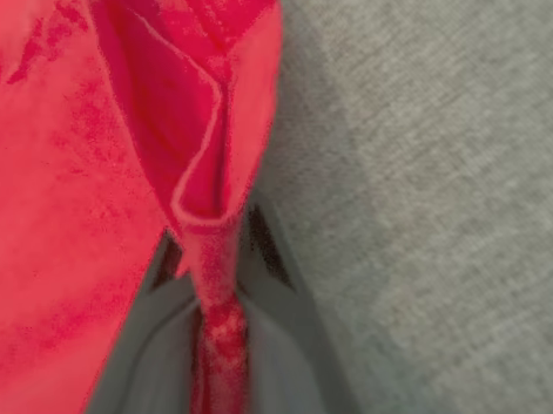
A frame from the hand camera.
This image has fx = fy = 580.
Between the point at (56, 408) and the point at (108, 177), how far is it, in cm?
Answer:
4.6 centimetres.
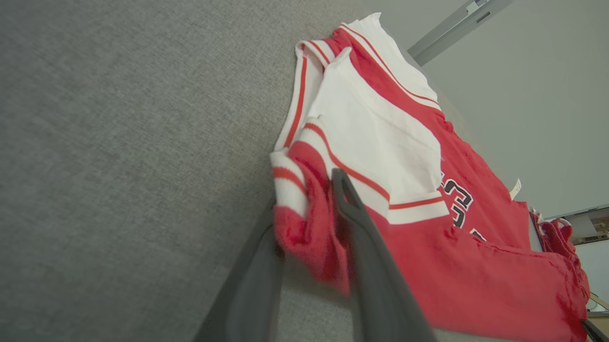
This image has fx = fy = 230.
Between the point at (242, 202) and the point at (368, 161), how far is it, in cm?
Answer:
8.6 centimetres.
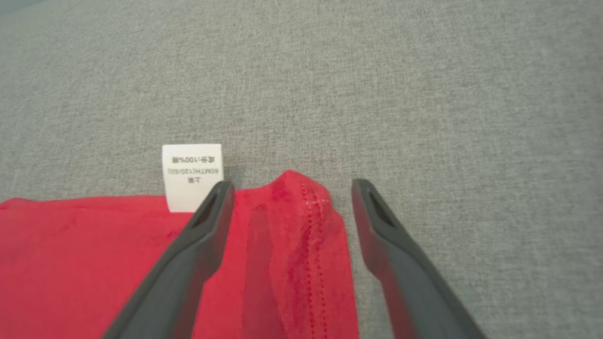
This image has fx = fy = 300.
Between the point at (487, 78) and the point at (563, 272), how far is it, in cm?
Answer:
8.6 centimetres.
